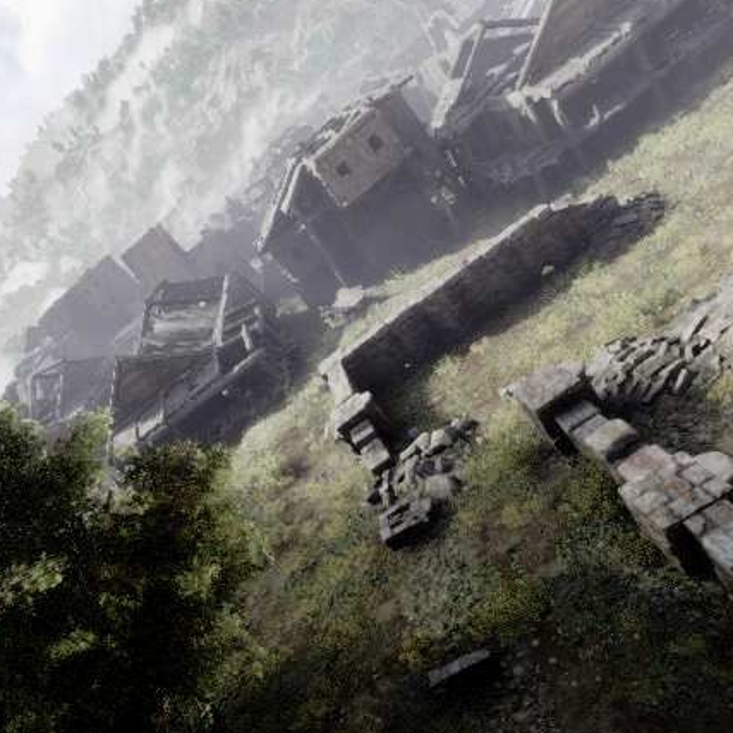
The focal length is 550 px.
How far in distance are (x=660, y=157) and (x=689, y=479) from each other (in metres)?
21.5

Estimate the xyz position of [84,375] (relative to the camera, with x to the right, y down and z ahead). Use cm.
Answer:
(-2357, 73, 4369)

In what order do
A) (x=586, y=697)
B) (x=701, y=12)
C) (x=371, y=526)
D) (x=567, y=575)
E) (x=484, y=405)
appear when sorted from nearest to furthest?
(x=586, y=697) → (x=567, y=575) → (x=371, y=526) → (x=484, y=405) → (x=701, y=12)

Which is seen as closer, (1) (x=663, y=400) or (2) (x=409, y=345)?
(1) (x=663, y=400)

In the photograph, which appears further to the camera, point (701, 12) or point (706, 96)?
point (701, 12)

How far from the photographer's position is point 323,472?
2084 cm

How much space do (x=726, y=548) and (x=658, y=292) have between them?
36.3 ft

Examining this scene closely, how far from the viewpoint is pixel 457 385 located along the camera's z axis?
2051 cm

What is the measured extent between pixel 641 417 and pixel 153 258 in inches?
2239

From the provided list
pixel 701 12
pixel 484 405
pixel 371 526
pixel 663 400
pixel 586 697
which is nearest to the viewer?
pixel 586 697

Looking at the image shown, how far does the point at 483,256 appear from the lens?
23.0 m

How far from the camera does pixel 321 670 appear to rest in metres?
12.6

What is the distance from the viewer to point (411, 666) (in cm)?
1116

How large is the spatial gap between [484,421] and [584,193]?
1697 cm

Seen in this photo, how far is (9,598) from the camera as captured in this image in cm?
530

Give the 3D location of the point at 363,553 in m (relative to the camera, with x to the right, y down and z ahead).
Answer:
(-0.14, 5.34, 15.17)

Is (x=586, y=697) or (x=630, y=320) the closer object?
(x=586, y=697)

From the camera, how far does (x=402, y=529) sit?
14.4 m

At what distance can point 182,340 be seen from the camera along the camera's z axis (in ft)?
108

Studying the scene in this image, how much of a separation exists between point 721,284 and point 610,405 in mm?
4851

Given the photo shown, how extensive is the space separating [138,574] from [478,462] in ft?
36.3

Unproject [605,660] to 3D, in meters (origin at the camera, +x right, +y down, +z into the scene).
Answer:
(4.12, 5.14, 9.57)

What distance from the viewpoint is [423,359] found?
78.9 ft
